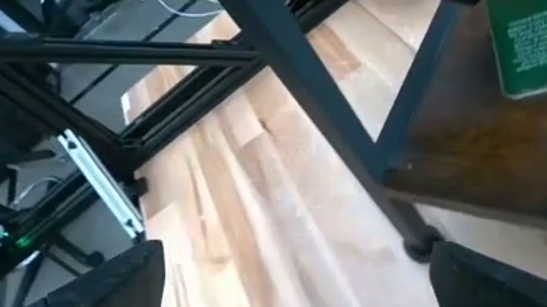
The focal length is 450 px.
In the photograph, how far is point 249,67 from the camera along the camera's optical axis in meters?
0.580

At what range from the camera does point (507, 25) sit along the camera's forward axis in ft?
0.715

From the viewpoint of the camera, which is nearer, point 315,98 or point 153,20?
point 315,98

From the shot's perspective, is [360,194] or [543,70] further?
[360,194]

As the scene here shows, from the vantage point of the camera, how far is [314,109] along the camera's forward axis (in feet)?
0.752

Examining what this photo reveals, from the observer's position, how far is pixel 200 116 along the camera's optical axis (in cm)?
60.0

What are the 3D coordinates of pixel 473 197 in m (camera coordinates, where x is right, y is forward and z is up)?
(0.102, 0.235, -0.023)

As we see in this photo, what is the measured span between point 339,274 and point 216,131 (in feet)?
0.862

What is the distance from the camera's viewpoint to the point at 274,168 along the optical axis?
1.568ft

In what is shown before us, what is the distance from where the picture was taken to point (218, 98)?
0.593m

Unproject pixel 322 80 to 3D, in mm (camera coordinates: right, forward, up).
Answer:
(23, 218, 34)

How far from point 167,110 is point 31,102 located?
173 millimetres

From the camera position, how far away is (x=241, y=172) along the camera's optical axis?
1.650ft

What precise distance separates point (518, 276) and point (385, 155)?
19.1cm

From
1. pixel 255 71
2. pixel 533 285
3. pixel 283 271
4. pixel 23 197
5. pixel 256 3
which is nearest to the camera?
pixel 533 285

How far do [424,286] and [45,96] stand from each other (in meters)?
0.445

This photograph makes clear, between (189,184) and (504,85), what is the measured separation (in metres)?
0.373

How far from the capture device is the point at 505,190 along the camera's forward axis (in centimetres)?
22.9

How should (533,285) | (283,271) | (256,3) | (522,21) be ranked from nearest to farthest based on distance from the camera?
1. (533,285)
2. (256,3)
3. (522,21)
4. (283,271)

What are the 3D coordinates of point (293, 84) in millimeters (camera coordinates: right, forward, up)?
(9, 218, 32)

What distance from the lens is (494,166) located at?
23.8cm

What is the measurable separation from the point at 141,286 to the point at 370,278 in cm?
29.7

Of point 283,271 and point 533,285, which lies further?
point 283,271
